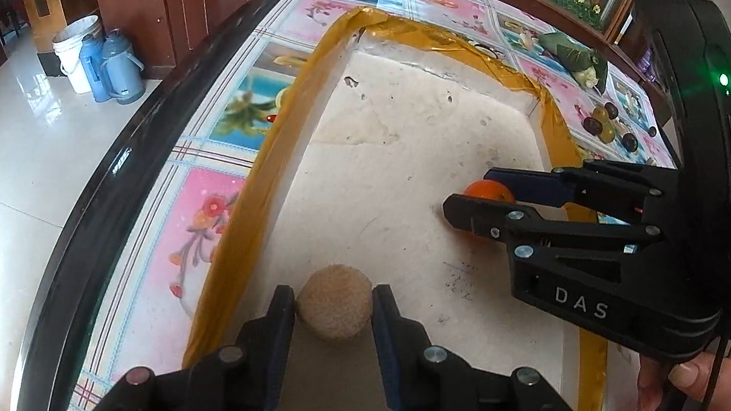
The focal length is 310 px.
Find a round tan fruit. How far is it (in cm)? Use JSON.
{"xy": [334, 309], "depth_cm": 11.1}
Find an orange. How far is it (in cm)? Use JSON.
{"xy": [489, 190], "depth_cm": 15.3}
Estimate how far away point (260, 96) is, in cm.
20.5
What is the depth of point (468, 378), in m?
0.064
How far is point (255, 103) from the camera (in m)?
0.200
